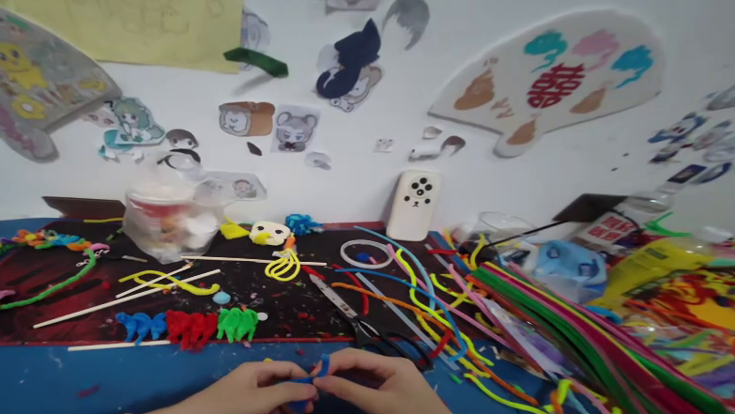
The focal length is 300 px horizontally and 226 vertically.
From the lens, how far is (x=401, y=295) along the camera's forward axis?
17.49 inches

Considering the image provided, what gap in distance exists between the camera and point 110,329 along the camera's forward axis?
9.40 inches

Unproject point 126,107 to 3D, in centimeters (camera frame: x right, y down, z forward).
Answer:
(-33.5, -19.6, 38.5)

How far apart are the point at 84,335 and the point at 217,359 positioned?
15.5cm

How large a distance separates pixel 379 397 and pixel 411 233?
16.62 inches

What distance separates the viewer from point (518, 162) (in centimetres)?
69.5

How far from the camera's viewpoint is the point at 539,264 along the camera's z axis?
2.201 feet

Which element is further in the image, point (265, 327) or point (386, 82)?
point (386, 82)

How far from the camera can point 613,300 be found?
0.663m

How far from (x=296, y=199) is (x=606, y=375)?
0.524 metres

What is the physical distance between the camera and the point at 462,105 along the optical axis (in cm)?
56.2

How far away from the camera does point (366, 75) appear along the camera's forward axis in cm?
48.7

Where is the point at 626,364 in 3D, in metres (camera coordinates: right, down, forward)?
(0.280, 0.241, 0.406)

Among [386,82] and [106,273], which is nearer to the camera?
[106,273]

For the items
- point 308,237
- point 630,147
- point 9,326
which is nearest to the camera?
point 9,326

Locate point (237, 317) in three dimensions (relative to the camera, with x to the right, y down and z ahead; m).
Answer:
(-0.144, 0.168, 0.299)

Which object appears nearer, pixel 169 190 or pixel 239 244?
pixel 169 190

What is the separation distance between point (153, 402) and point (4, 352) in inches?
7.04

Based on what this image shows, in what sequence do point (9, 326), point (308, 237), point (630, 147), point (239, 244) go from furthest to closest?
1. point (630, 147)
2. point (308, 237)
3. point (239, 244)
4. point (9, 326)

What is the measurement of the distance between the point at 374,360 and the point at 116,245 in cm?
41.3

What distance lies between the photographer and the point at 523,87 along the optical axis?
58.2 centimetres

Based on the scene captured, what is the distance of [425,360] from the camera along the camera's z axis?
0.346 meters

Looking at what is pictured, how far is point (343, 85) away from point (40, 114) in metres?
0.430
